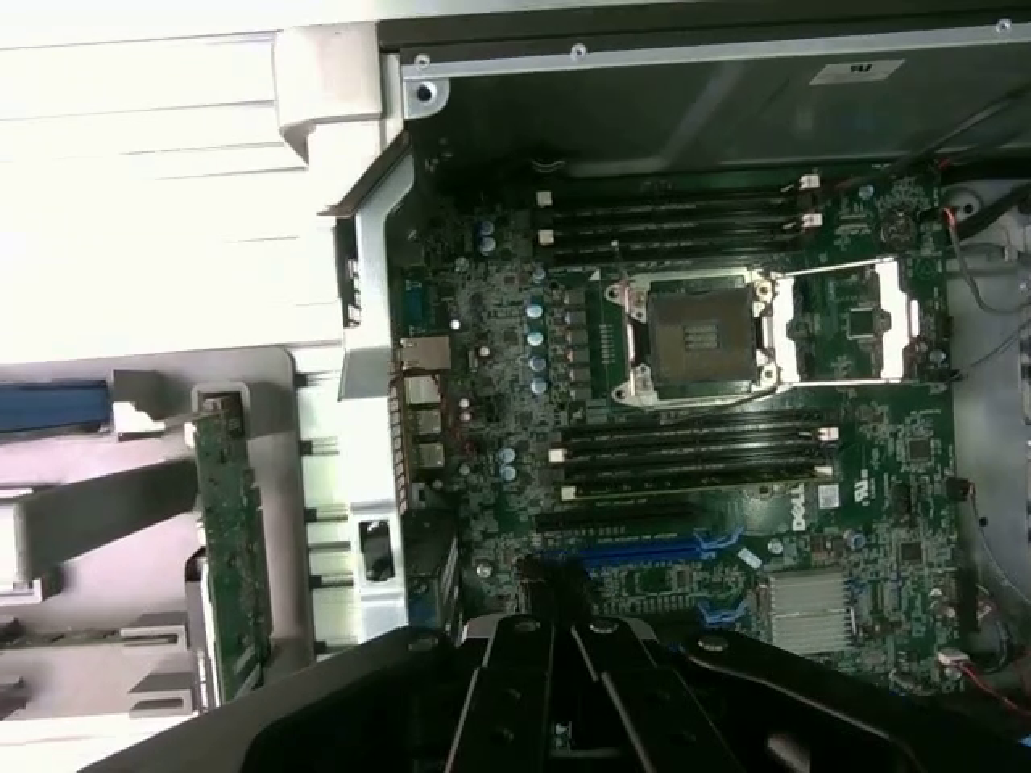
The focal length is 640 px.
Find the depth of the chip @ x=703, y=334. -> approx. 35.2cm
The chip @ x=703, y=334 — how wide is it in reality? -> approx. 5.8cm
